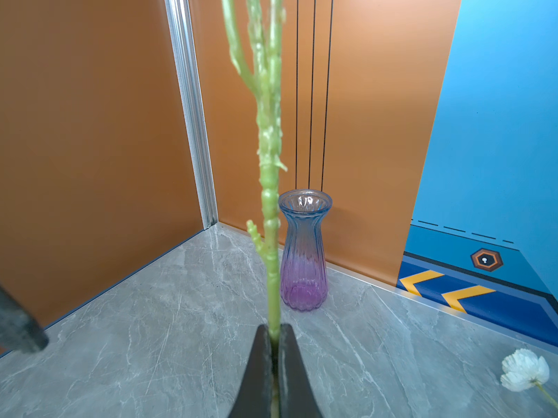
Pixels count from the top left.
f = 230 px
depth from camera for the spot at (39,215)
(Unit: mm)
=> About 478mm
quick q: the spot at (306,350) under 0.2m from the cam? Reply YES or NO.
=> NO
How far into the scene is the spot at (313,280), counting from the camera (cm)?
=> About 47.0cm
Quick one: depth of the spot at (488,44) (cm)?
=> About 34.9cm
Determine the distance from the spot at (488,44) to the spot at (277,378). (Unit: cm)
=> About 50.0cm
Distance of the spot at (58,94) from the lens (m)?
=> About 0.456m
